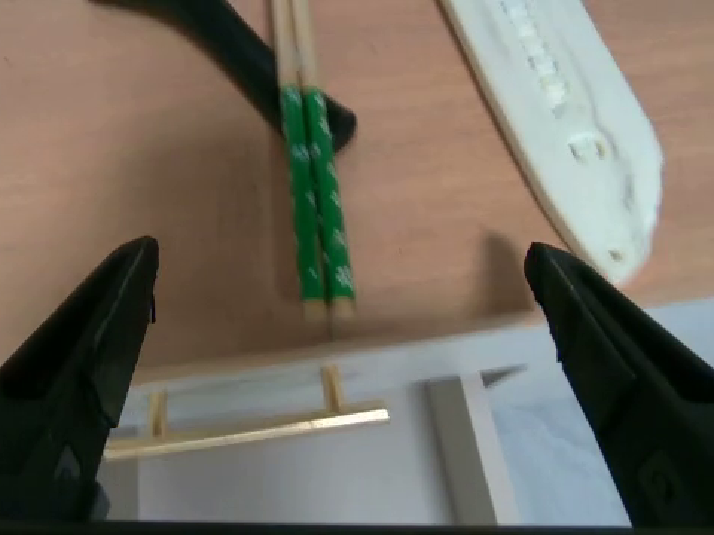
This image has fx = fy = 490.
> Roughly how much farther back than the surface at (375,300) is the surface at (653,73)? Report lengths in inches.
Roughly 1.7 inches
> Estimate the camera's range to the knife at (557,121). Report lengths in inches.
Roughly 7.1 inches
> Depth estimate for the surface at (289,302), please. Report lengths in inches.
Roughly 6.2 inches
